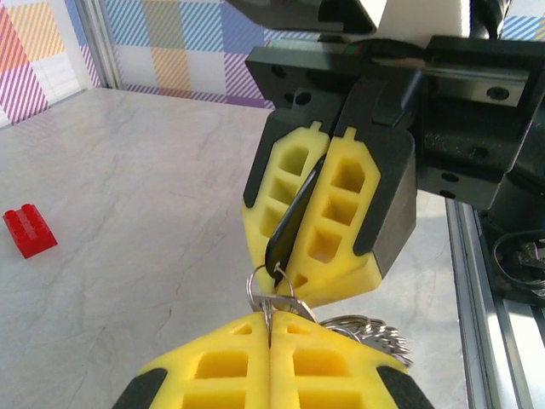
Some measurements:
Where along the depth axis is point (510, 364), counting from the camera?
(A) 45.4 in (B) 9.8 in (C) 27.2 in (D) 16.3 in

B

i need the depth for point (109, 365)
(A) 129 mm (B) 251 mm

B

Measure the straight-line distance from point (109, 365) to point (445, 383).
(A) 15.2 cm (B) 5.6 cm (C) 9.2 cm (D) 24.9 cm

D

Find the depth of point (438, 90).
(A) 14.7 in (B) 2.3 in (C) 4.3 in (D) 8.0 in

C

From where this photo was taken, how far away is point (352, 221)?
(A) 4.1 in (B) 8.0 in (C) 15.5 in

A

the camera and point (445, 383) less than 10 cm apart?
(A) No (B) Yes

A

